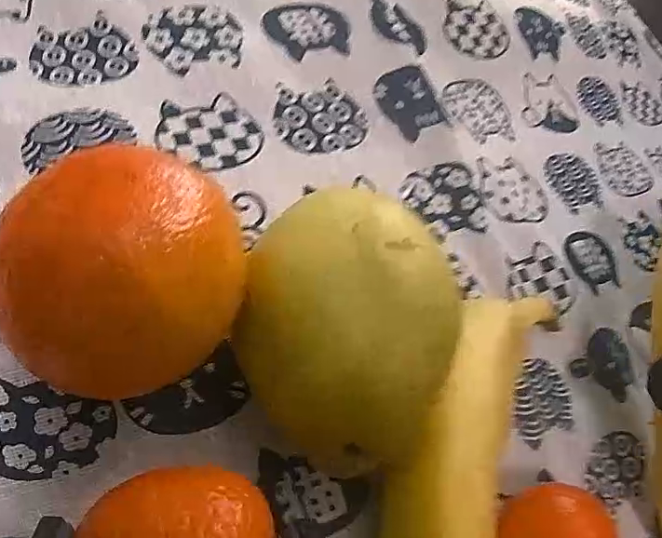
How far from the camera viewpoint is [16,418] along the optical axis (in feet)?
0.454

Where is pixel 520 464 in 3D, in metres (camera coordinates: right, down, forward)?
(0.075, 0.069, 0.201)

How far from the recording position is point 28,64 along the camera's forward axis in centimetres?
18.8

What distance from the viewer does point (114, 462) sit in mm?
146

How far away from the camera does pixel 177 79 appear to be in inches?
8.37

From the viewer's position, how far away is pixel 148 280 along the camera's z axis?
0.122 m

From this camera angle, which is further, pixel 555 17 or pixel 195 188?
pixel 555 17

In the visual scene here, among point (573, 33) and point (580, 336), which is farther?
point (573, 33)

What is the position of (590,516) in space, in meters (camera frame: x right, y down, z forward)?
(0.088, 0.071, 0.158)

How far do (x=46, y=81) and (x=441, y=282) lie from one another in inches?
6.18

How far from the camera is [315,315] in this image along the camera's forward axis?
0.447ft

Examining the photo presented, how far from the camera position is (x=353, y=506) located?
6.70 inches

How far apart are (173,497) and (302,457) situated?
76 millimetres

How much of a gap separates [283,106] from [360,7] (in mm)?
75

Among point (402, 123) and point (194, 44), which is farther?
point (402, 123)

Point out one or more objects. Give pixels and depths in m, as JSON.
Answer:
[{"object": "yellow-green pear", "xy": [351, 329], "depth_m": 0.134}]

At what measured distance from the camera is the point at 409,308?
0.139 meters

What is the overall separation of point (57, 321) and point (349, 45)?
19.0 centimetres
